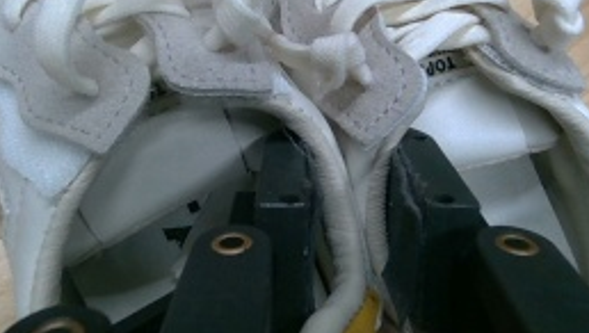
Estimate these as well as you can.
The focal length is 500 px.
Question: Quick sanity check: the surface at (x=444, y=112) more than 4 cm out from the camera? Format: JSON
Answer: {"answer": true}

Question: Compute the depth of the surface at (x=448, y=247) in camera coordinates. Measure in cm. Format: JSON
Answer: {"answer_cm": 7.6}

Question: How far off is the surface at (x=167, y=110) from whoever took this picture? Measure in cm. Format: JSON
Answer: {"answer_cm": 9.3}

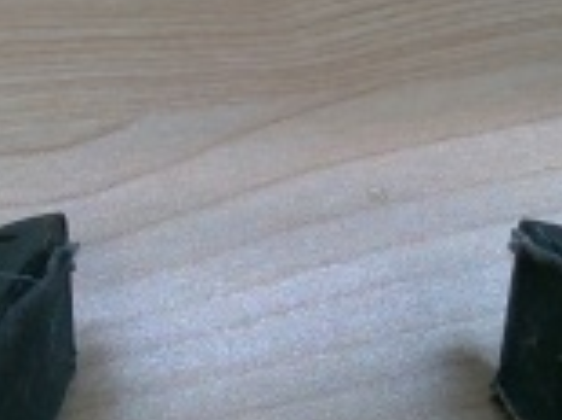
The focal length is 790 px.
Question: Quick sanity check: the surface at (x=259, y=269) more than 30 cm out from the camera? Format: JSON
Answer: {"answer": false}

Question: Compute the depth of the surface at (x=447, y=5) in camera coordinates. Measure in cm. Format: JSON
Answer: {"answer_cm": 14.6}

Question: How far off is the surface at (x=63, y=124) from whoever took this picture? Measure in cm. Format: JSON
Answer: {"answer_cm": 12.6}

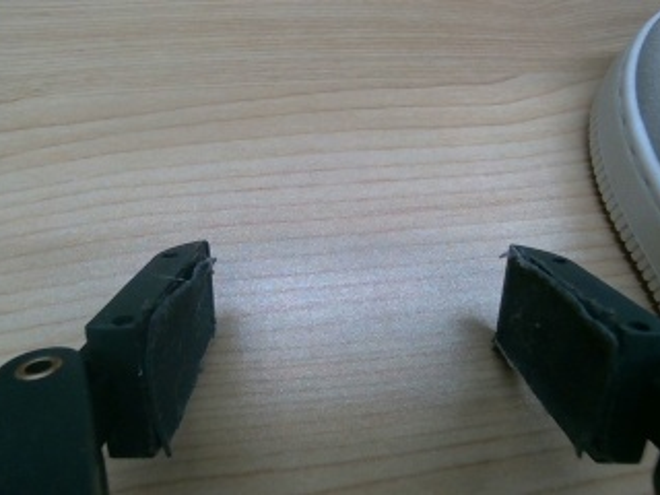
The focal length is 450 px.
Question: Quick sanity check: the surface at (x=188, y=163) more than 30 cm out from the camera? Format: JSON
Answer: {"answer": false}

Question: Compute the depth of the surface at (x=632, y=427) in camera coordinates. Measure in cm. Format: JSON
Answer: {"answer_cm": 6.5}

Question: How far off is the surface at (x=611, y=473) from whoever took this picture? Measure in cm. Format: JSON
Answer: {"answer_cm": 9.0}

